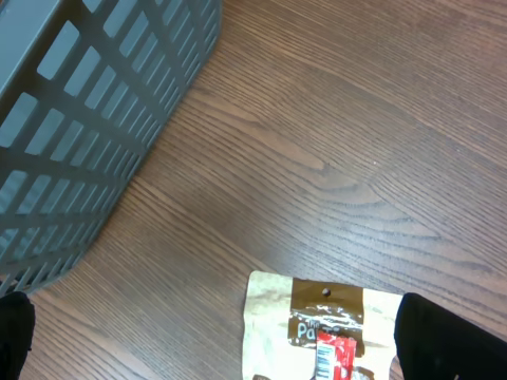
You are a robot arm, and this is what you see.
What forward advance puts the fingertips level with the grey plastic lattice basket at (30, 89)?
~7.6 centimeters
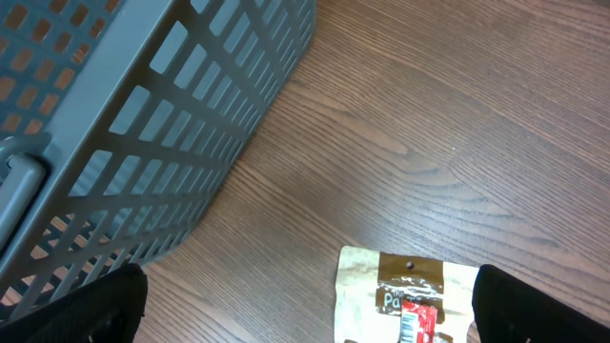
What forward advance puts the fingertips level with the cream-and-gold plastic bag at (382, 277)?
~18.2 centimeters
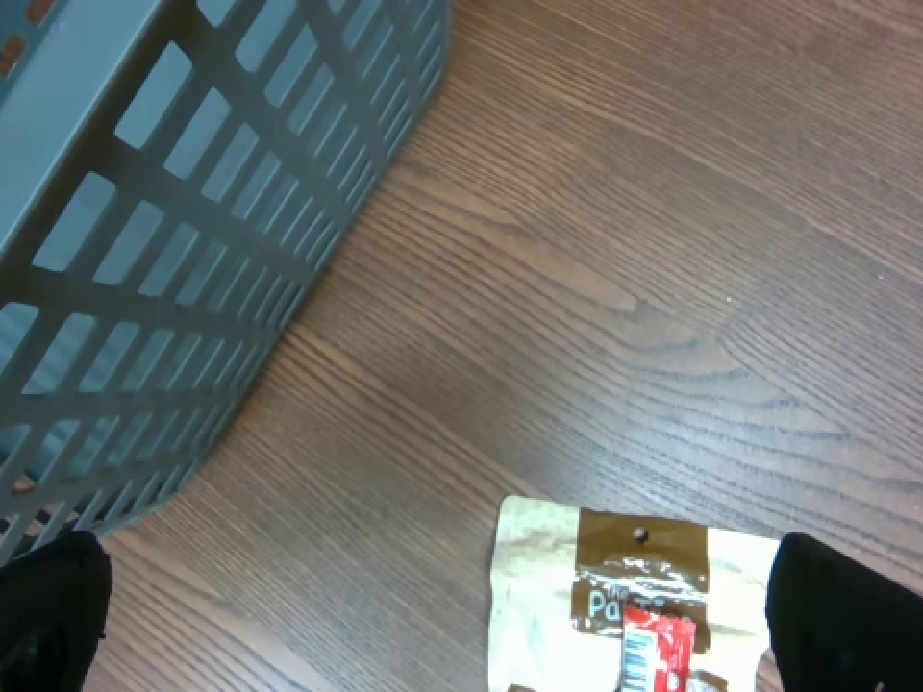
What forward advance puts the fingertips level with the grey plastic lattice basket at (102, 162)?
~7.5 centimeters
